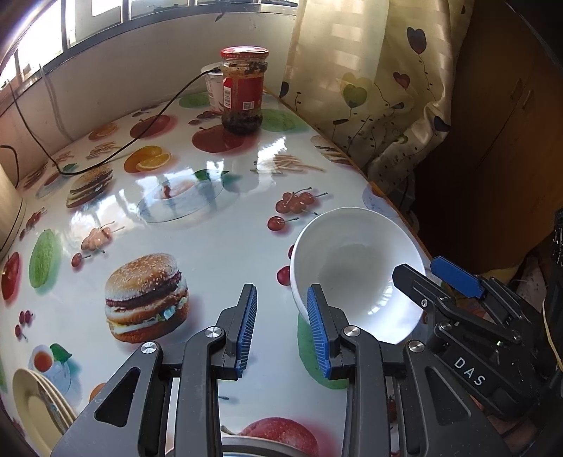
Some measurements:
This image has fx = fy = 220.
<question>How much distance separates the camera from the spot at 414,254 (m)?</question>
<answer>0.154</answer>
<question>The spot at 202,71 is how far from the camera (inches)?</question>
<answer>10.7</answer>
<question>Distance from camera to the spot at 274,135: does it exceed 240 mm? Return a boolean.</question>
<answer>true</answer>
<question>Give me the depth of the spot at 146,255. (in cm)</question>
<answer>18.7</answer>
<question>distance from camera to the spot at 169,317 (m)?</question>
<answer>0.161</answer>
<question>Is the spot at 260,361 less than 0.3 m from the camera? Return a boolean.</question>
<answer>true</answer>
